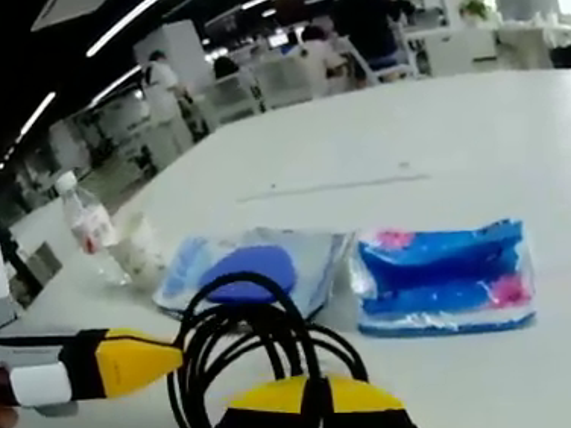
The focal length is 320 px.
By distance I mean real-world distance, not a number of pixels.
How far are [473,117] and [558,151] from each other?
187mm

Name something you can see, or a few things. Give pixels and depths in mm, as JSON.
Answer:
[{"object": "blue pouch", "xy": [444, 276], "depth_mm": 210}]

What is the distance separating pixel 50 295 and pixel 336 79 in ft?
8.476

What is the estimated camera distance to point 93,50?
4.229m

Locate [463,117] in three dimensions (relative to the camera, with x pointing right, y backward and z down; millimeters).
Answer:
(306, -481, -174)

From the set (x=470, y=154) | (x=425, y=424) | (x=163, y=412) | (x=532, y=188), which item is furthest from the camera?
(x=470, y=154)

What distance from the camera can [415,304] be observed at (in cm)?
21.0

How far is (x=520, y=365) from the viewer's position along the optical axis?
142 mm

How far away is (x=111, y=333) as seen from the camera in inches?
6.21

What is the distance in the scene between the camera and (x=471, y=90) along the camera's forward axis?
595mm

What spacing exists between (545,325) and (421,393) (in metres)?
0.099

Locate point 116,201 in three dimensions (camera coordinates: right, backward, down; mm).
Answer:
(-2340, -4005, -209)

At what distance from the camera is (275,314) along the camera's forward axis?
169 millimetres

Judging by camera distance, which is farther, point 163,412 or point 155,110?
point 155,110

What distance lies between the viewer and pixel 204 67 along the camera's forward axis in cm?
510.1

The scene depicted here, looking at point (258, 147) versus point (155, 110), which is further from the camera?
point (155, 110)

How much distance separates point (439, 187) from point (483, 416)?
260mm

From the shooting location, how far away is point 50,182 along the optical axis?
4.426 metres
